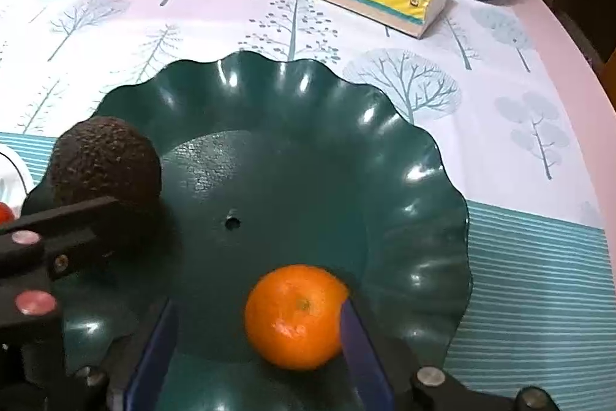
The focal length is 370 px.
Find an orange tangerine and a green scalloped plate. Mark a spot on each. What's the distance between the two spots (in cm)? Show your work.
Orange tangerine: pixel (294, 314), depth ≈ 14.2 cm
Green scalloped plate: pixel (409, 176), depth ≈ 19.8 cm
Gap in the image plane ≈ 9.2 cm
Depth gap = 19.8 - 14.2 = 5.6 cm
Straight-line distance = √(gap in the image plane² + depth gap²) = √(9.2² + 5.6²) = 10.8 cm
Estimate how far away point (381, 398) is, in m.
0.076
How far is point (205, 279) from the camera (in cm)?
18.4
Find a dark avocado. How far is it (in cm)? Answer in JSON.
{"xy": [106, 170], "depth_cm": 15.7}
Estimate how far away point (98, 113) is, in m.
0.219
